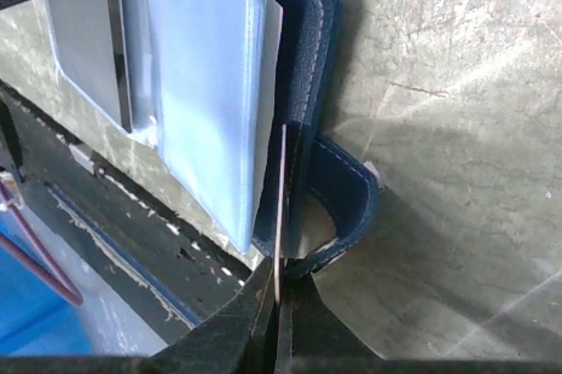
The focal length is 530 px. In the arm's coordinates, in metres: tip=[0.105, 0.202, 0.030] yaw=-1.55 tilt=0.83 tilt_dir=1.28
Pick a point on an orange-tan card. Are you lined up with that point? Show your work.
Orange-tan card: pixel (281, 205)
Where the gripper would land, going straight down: (324, 240)
Gap right in the image ≈ -0.010 m
Gap up in the image ≈ 0.013 m
Image right, in the arm's axes = (cos(yaw), sin(yaw)) = (cos(-1.55), sin(-1.55)) = (0.021, -1.000)
Image up, in the arm's axes = (-sin(yaw), cos(yaw)) = (1.000, 0.021)
Move = gap right · image right + gap up · image up = -0.010 · (0.021, -1.000) + 0.013 · (1.000, 0.021) = (0.013, 0.010) m
Target = tip + move = (0.105, 0.202) + (0.013, 0.010) = (0.118, 0.212) m
Length of the move = √(0.013² + 0.010²) = 0.016 m
Lined up (within 0.02 m)? 0.016 < 0.02, so yes
